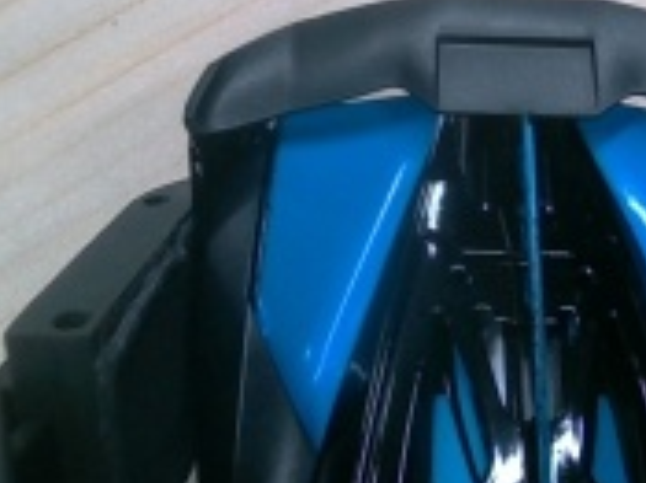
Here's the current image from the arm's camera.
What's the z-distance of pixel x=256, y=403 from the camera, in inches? Close to 3.0 in.
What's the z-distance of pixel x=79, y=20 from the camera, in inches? Close to 5.0 in.
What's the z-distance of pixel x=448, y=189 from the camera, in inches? Close to 3.0 in.
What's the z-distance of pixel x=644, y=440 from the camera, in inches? Close to 2.8 in.
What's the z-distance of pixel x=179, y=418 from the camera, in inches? Close to 3.3 in.
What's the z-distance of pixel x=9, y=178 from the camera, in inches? Close to 4.7 in.
